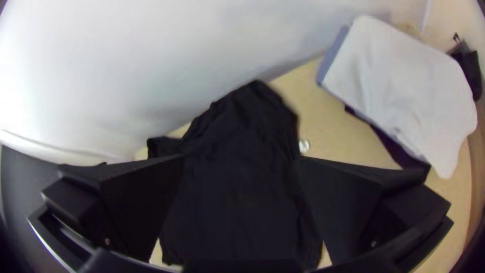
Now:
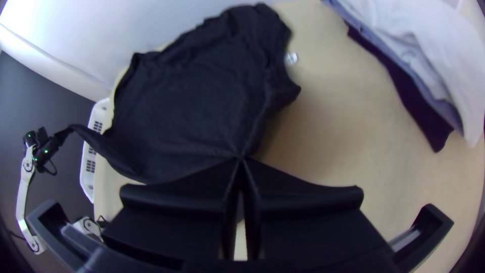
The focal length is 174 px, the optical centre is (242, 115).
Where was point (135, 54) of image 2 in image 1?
[149, 139]
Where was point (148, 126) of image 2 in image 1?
[196, 211]
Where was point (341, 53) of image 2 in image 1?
[342, 131]
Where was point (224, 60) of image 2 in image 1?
[248, 153]
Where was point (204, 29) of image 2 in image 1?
[217, 121]
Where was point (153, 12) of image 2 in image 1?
[153, 103]
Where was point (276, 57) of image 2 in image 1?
[292, 148]
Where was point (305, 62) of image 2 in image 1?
[316, 147]
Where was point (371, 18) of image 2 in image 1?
[365, 110]
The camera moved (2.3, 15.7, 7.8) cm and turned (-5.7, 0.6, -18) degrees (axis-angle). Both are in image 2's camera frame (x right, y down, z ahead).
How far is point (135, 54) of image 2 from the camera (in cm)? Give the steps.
Same point in image 1: (149, 139)
Lens distortion: too large to triangulate
Depth ≈ 55.2 cm
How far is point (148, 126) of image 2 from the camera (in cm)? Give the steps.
Same point in image 1: (196, 211)
Lens distortion: too large to triangulate
Depth ≈ 39.3 cm
